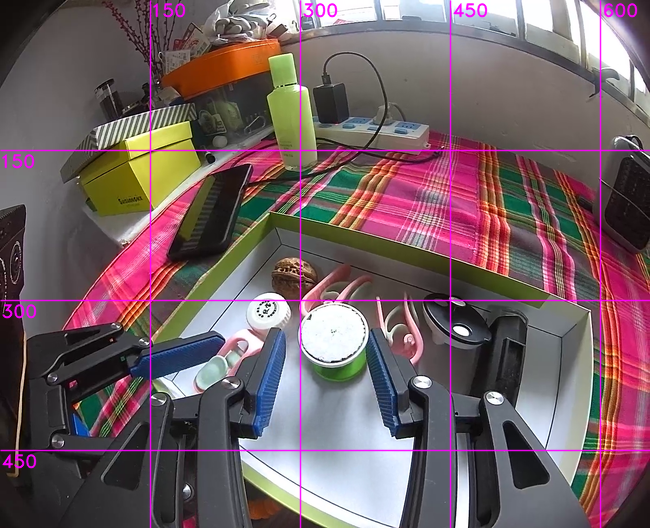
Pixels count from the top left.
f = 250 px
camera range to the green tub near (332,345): 11.2cm
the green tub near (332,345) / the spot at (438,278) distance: 8.0cm
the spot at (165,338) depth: 13.0cm
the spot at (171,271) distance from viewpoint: 21.7cm
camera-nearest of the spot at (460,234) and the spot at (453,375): the spot at (453,375)
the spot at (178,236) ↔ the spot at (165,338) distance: 14.9cm
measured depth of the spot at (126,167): 26.8cm
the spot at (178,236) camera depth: 23.9cm
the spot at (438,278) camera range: 14.3cm
